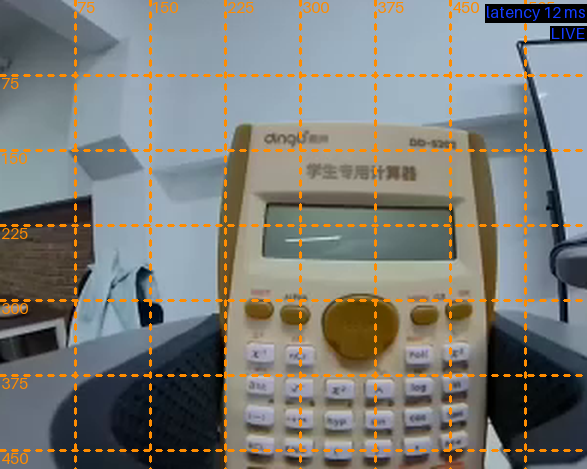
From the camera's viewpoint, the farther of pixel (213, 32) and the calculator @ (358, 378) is pixel (213, 32).
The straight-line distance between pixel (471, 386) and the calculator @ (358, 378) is 31 mm.
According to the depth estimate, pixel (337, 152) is 79 mm from the camera.
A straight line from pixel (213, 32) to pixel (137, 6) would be 543 mm long.
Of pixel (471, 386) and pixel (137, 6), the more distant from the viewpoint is pixel (137, 6).
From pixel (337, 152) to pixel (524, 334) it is 69 mm.
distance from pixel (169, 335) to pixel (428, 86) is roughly 1250 mm
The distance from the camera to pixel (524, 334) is 59 mm.
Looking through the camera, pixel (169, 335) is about 76 mm away.
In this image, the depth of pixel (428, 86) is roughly 997 mm.
